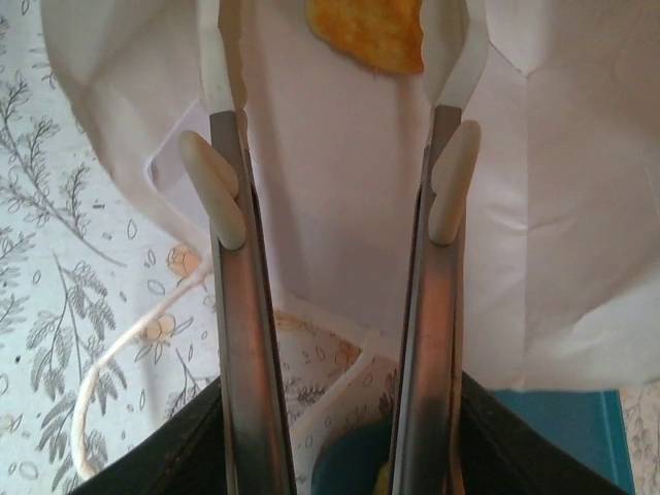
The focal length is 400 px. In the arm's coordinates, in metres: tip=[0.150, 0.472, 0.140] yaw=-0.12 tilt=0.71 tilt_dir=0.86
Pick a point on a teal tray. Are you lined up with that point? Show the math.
Teal tray: at (583, 423)
Going straight down, the gripper lands at: (339, 385)
Error right in the picture ≈ 0.277 m
Error up in the picture ≈ -0.083 m
Picture right, in the arm's axes = (cos(yaw), sin(yaw)) = (cos(-0.12), sin(-0.12)) = (0.993, -0.120)
Picture up, in the arm's axes = (-sin(yaw), cos(yaw)) = (0.120, 0.993)
Move = error right × picture right + error up × picture up = 0.277 × (0.993, -0.120) + (-0.083) × (0.120, 0.993) = (0.265, -0.116) m
Goal = tip + move = (0.150, 0.472) + (0.265, -0.116) = (0.415, 0.356) m
Length of the move = √(0.265² + (-0.116)²) = 0.289 m
Lined up (within 0.02 m)? 0.289 ≥ 0.02, so no
